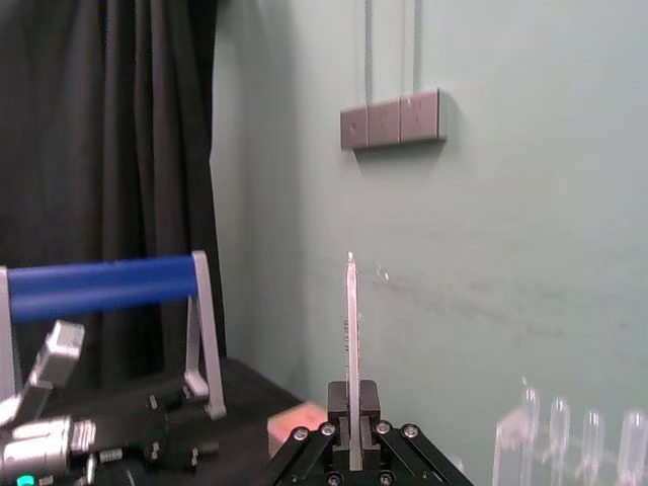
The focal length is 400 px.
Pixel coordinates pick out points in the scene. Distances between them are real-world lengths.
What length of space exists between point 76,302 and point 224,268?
932 millimetres

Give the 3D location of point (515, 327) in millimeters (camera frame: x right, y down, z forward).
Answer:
(329, 137, 696)

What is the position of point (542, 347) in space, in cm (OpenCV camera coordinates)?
(35.9, 16.5, 66.5)

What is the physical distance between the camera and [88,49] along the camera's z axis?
1.088 metres

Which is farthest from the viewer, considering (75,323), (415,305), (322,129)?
(75,323)

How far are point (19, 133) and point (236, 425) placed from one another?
3.315ft

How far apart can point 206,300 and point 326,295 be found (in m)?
0.442

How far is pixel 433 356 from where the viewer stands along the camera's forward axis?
32.80 inches

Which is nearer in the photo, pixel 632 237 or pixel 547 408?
pixel 632 237

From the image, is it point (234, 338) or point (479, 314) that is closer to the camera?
point (479, 314)

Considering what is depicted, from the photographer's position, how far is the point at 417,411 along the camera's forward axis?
87.9 centimetres

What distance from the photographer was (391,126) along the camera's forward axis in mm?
813

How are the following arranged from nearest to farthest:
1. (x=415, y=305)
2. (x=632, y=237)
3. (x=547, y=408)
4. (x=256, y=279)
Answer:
(x=632, y=237), (x=547, y=408), (x=415, y=305), (x=256, y=279)

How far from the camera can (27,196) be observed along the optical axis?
109.9cm

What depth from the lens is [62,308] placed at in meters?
0.572

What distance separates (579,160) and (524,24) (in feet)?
0.783

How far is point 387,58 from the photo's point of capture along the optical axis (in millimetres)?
845

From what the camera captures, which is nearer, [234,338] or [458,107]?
[458,107]

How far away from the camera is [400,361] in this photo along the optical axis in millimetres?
903

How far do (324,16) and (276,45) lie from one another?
0.682 ft

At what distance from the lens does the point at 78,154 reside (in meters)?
1.106

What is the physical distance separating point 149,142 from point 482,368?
3.105 feet

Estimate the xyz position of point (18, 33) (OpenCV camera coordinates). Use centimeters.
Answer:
(-82.4, -57.5, 105.6)
